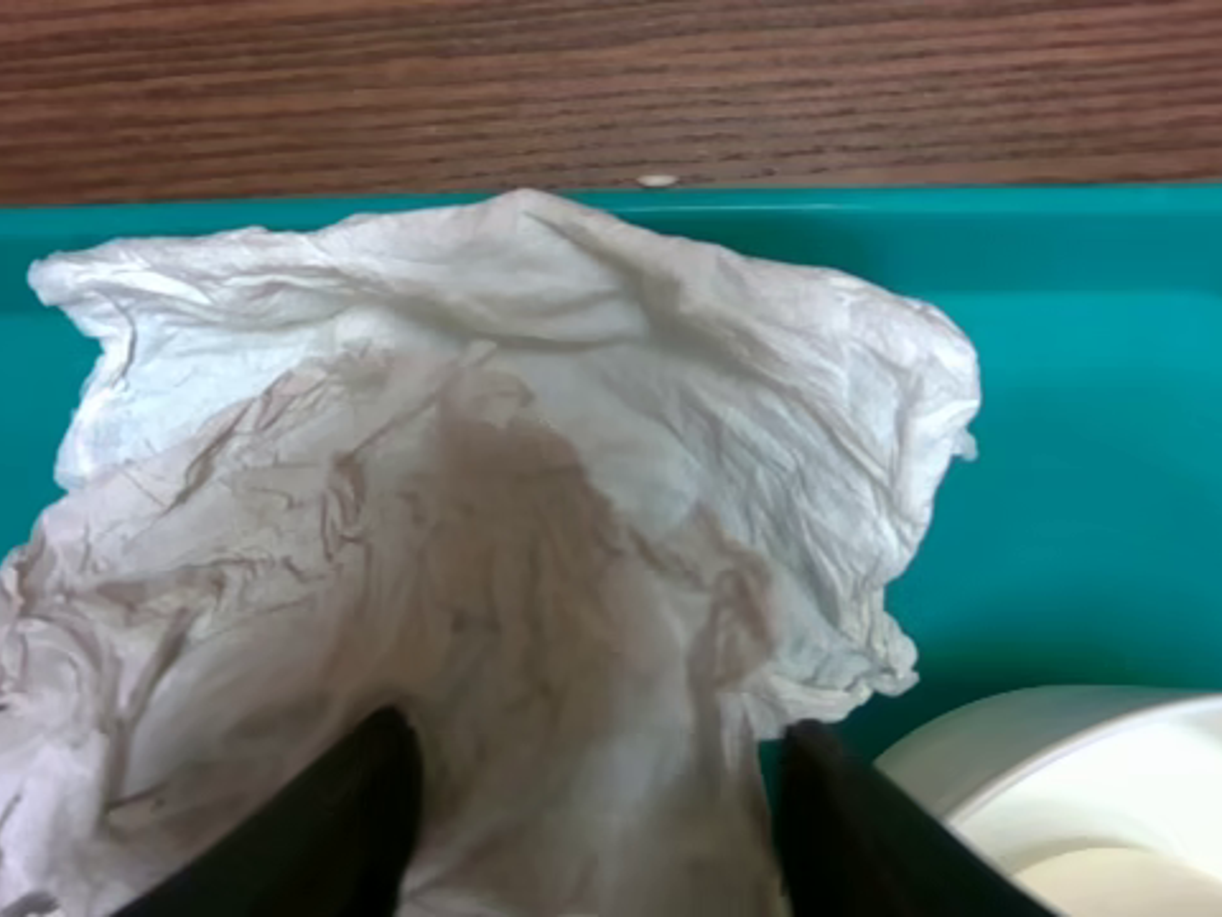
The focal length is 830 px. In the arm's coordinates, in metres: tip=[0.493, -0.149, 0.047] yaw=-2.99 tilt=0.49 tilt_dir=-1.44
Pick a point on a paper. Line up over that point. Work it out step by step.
Paper: at (505, 449)
Spot straight below the gripper: (592, 713)
Offset right in the image ≈ -0.014 m
Offset up in the image ≈ 0.036 m
Image right, in the arm's axes = (cos(yaw), sin(yaw)) = (cos(-2.99), sin(-2.99)) = (-0.989, -0.151)
Image up, in the arm's axes = (-sin(yaw), cos(yaw)) = (0.151, -0.989)
Move = offset right × image right + offset up × image up = -0.014 × (-0.989, -0.151) + 0.036 × (0.151, -0.989) = (0.019, -0.033) m
Target = tip + move = (0.493, -0.149) + (0.019, -0.033) = (0.512, -0.182) m
Length of the move = √(0.019² + (-0.033)²) = 0.038 m
Already lined up (within 0.02 m)? 0.038 ≥ 0.02, so no
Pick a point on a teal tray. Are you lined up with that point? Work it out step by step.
Teal tray: at (1167, 548)
Spot straight below the gripper: (592, 713)
Offset right in the image ≈ 0.099 m
Offset up in the image ≈ 0.021 m
Image right, in the arm's axes = (cos(yaw), sin(yaw)) = (cos(-2.99), sin(-2.99)) = (-0.989, -0.151)
Image up, in the arm's axes = (-sin(yaw), cos(yaw)) = (0.151, -0.989)
Move = offset right × image right + offset up × image up = 0.099 × (-0.989, -0.151) + 0.021 × (0.151, -0.989) = (-0.095, -0.036) m
Target = tip + move = (0.493, -0.149) + (-0.095, -0.036) = (0.398, -0.185) m
Length of the move = √((-0.095)² + (-0.036)²) = 0.102 m
Lined up (within 0.02 m)? 0.102 ≥ 0.02, so no
